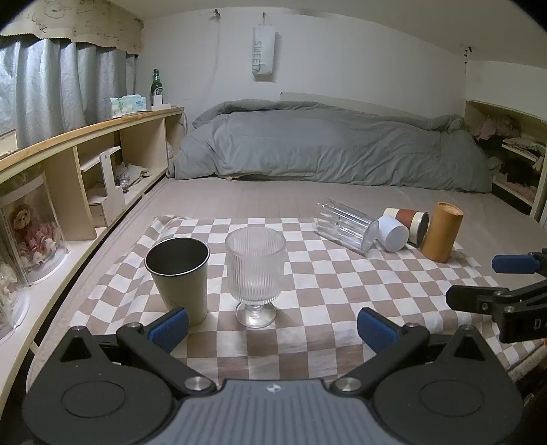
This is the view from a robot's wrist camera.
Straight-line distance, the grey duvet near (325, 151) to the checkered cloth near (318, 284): 87.9 centimeters.
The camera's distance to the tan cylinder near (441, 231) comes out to 45.2 centimeters.
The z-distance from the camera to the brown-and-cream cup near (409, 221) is 51.7 centimeters.
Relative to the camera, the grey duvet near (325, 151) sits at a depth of 111.2 centimeters.
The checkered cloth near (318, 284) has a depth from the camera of 42.1 centimeters.
